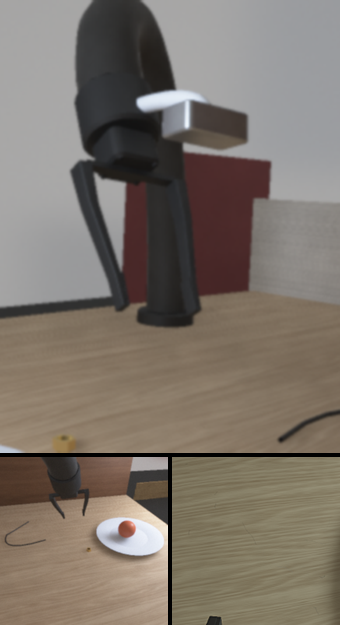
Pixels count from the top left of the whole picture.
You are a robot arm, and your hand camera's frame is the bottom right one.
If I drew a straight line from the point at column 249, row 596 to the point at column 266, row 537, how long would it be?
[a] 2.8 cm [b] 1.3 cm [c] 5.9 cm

c

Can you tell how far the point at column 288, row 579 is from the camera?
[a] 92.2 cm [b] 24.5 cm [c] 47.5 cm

b

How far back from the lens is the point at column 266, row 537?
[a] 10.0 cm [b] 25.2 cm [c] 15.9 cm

b

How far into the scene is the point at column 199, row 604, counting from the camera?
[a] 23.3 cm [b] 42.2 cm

a

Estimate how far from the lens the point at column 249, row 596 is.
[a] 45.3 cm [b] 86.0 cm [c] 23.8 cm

c

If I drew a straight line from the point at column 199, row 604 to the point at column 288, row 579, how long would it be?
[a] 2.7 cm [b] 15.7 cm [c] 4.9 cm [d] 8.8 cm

d

